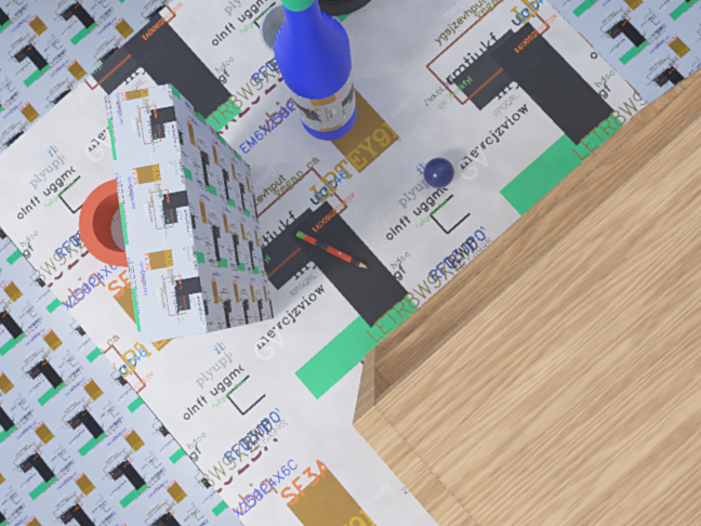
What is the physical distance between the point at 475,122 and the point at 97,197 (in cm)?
49.6

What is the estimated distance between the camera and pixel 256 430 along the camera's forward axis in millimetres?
699

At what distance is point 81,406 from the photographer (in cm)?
160.6

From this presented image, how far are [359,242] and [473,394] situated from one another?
1.341 ft

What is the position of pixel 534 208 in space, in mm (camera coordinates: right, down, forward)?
(233, -69, 683)

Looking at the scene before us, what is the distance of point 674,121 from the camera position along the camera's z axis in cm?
50.2

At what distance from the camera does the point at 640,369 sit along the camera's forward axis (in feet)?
1.029

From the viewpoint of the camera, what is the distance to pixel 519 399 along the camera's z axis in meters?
0.316

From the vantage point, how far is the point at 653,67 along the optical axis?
5.218 feet

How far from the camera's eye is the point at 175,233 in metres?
0.433

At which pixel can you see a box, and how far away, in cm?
(185, 219), 43.3 cm

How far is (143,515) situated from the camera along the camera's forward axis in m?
1.577

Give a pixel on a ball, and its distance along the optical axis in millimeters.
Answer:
(438,172), 669 millimeters

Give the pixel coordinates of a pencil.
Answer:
(330, 249)

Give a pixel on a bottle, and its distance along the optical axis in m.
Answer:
[314, 57], 0.502 m

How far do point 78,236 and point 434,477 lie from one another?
1.996ft

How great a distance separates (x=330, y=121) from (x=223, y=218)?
0.195 meters

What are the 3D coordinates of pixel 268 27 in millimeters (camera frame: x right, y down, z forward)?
(-102, -292, 670)
